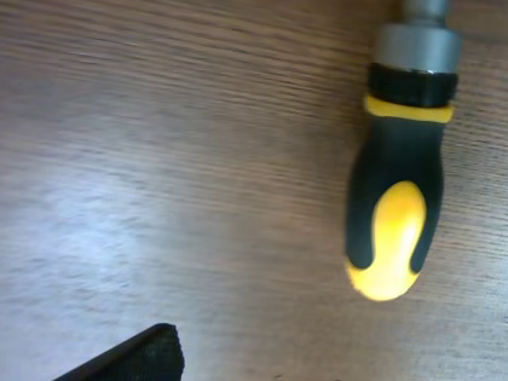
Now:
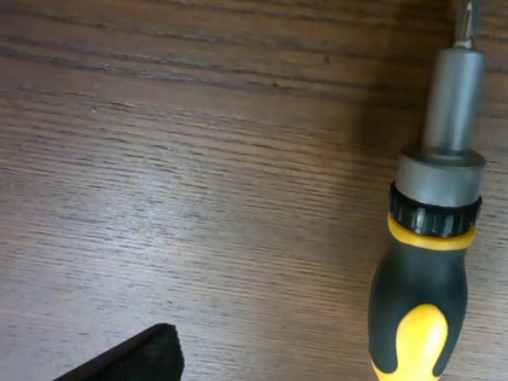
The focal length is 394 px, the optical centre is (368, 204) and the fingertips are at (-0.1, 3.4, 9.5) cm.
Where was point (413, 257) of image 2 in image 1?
[392, 131]
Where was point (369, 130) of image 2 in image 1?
[346, 11]
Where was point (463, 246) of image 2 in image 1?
[442, 119]
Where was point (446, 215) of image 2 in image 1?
[426, 84]
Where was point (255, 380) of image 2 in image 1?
[224, 313]
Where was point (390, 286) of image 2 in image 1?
[367, 167]
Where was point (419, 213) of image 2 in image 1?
[398, 82]
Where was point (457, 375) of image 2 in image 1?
[432, 301]
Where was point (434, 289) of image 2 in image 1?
[413, 165]
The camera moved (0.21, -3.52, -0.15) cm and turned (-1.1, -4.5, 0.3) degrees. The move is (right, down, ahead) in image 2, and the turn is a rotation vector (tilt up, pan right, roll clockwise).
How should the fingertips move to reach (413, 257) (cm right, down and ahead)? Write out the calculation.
In image 1: (392, 131)
Lens distortion: small
Corrected for the turn = (392, 131) rotated by (1.1, 4.5, -0.3) degrees = (423, 122)
Parallax in y = 122 - 257 = -135 px
Pixels from centre = 122 - 204 = -82 px
Depth = (focal length * move down - pixels from centre * move ahead) / parallax = (394 * (-3.52) - (-82) * (-0.15)) / (-135) = (-1386.88 - 12.3) / (-135) = -1399.18 / (-135) = 10.4 cm
Right of the camera = (x - centre x) * depth / focal length = (413 - 368) * 10.4 / 394 = 1.2 cm
Down from the camera = (y - centre y) * depth / focal length = (257 - 204) * 10.4 / 394 = 1.4 cm
Offset = (right, down, depth) - fingertips = (1.2, 1.4, 10.4) - (-0.1, 3.4, 9.5) = (1.3, -2.0, 0.9) cm
Between the fingers? no
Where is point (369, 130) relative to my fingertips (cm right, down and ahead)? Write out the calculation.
In image 1: (346, 11)
Lens distortion: small
Corrected for the turn = (346, 11) rotated by (1.1, 4.5, -0.3) degrees = (376, 2)
Parallax in y = 2 - 130 = -128 px
Pixels from centre = 2 - 204 = -202 px
Depth = (focal length * move down - pixels from centre * move ahead) / parallax = (394 * (-3.52) - (-202) * (-0.15)) / (-128) = (-1386.88 - 30.3) / (-128) = -1417.18 / (-128) = 11.1 cm
Right of the camera = (x - centre x) * depth / focal length = (369 - 368) * 11.1 / 394 = 0.0 cm
Down from the camera = (y - centre y) * depth / focal length = (130 - 204) * 11.1 / 394 = -2.1 cm
Offset = (right, down, depth) - fingertips = (0.0, -2.1, 11.1) - (-0.1, 3.4, 9.5) = (0.1, -5.5, 1.6) cm
Between the fingers? no
